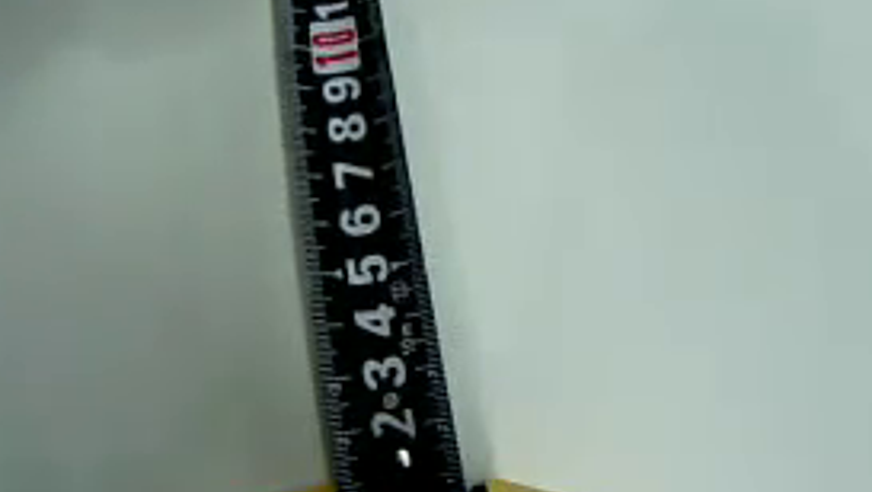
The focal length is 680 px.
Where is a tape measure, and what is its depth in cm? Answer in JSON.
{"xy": [384, 400], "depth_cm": 11.5}
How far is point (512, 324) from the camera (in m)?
0.137
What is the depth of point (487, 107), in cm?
15.3
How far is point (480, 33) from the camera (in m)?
0.159
